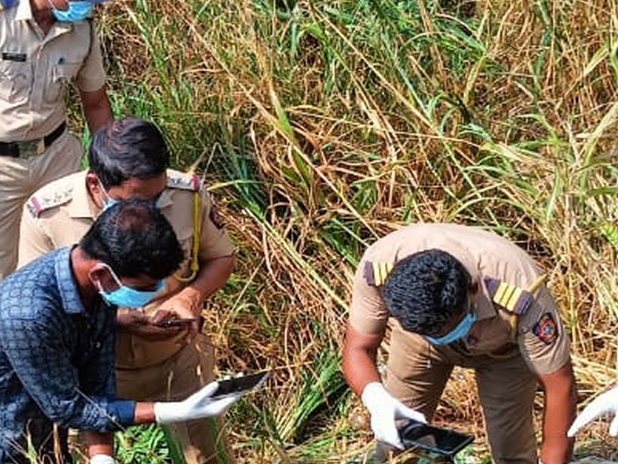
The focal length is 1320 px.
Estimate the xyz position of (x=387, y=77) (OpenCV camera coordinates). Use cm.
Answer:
(33, -65, 563)

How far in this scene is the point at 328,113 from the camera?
5564 mm

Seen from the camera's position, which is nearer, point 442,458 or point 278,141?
point 442,458

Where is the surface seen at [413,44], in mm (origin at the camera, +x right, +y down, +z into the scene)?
(451, -813, 5759)

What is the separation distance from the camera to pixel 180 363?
403cm

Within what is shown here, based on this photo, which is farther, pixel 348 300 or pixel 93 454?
pixel 348 300

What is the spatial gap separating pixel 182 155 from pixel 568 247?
174 cm

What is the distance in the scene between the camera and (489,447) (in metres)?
4.24

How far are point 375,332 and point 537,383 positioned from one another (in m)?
0.62

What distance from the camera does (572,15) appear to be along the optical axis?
570 centimetres

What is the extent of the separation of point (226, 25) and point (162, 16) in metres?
0.51

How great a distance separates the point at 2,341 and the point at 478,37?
3.35 meters

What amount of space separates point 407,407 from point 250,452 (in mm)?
596

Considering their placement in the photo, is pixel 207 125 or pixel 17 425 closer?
pixel 17 425

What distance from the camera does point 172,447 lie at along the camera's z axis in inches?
154

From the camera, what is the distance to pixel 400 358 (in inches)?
161

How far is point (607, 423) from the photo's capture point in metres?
4.96

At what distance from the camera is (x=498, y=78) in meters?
5.71

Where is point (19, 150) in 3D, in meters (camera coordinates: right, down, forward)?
(-1.06, -0.30, 4.80)

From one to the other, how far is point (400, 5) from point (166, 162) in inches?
99.5

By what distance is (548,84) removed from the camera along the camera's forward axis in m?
5.67
